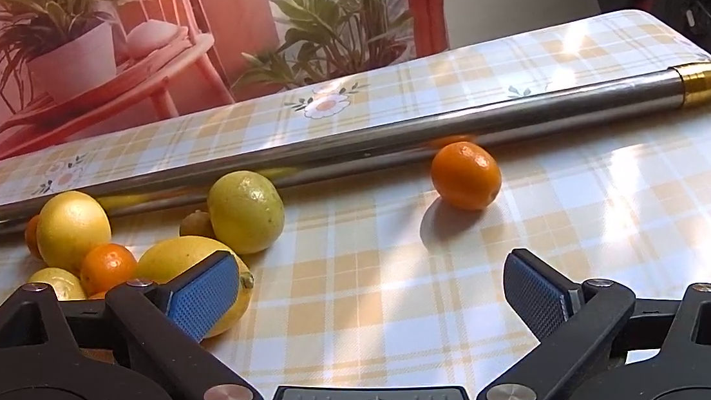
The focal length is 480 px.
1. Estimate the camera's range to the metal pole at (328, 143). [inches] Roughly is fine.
about 12 inches
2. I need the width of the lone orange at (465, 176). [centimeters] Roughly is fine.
about 4 centimeters
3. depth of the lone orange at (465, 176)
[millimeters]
about 254 millimeters
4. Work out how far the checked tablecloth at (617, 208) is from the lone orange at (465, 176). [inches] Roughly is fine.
about 4 inches
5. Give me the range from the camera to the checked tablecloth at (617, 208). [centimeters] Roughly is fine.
about 24 centimeters
